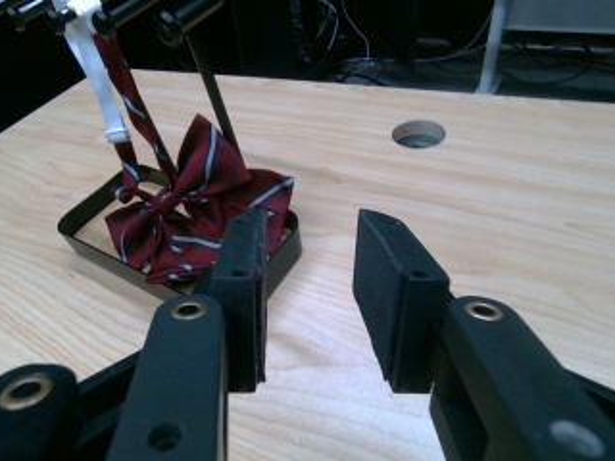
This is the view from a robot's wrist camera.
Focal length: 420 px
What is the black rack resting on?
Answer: The wooden table
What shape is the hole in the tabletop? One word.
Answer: Round
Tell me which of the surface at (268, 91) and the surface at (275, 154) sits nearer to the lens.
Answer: Should be the surface at (275, 154).
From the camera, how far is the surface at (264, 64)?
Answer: The depth is 160.1 centimeters.
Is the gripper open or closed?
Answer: The gripper is open.
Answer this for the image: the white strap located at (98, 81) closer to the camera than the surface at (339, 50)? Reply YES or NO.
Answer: YES
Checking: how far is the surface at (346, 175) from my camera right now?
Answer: Depth: 38.0 centimeters.
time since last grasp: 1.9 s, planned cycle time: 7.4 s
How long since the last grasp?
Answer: 1.9 s
